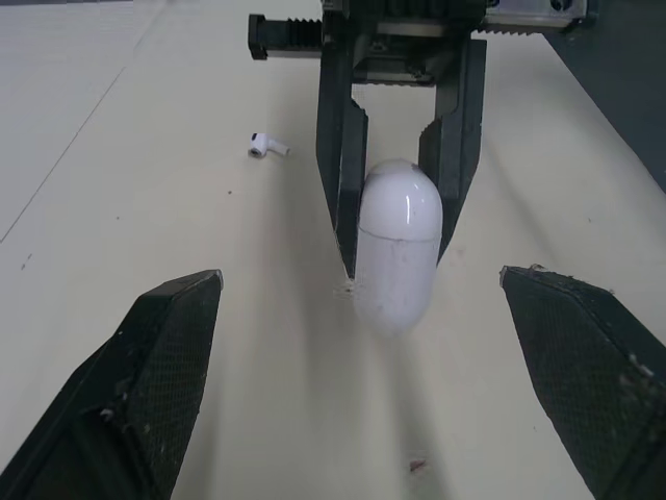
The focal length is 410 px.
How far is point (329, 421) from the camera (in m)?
0.163
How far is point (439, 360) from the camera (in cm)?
17.9
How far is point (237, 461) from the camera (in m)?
0.152
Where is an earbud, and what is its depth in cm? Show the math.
Position in the image: (262, 143)
Edge pixels: (251, 145), (286, 145)
Apparent size = 286 - 251 = 35 px
Real size ~ 2.4 cm
Depth = focal length * real size / apparent size = 410 * 2.4 / 35 = 28.1 cm
